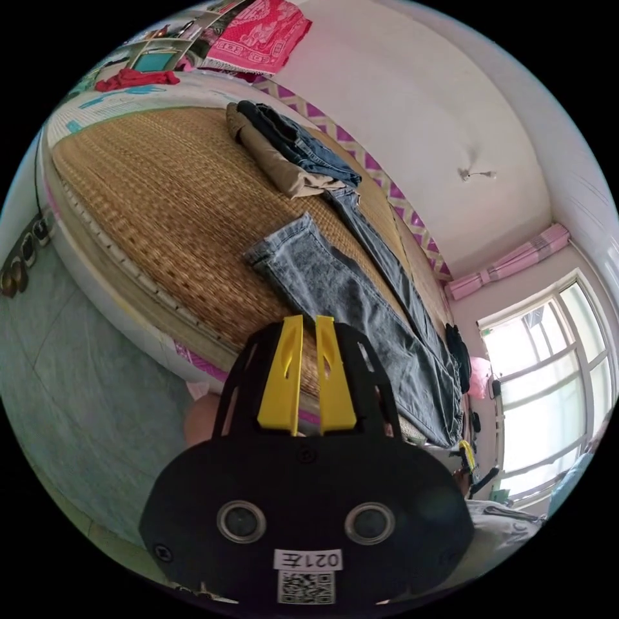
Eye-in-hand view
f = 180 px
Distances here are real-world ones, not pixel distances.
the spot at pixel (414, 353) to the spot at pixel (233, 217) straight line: 474 mm
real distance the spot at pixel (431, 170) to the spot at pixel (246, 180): 2251 mm
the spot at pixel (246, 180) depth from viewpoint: 257 mm
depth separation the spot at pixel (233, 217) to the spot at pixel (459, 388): 536 mm
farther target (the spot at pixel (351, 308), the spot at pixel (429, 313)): the spot at pixel (429, 313)
